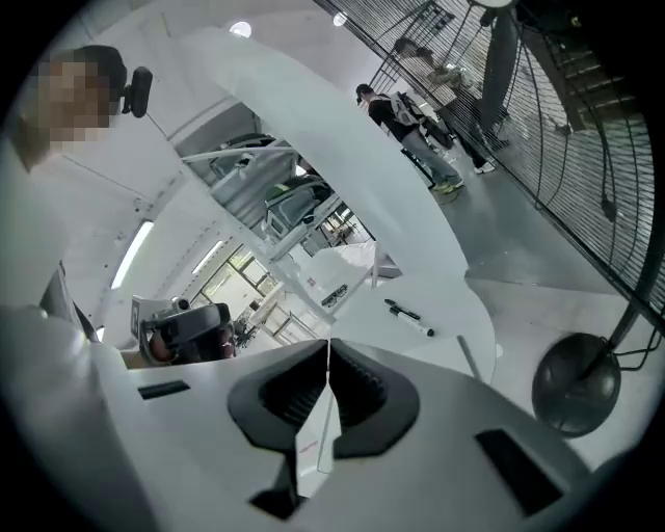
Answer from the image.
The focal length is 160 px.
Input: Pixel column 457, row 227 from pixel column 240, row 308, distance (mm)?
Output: 5424 mm
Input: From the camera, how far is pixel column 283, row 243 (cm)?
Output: 69.5 cm
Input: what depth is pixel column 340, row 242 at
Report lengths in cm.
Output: 374.3 cm
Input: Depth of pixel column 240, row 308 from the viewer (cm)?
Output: 441.2 cm
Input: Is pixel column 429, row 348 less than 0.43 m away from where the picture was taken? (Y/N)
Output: Y
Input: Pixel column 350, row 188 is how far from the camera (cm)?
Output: 59.3 cm
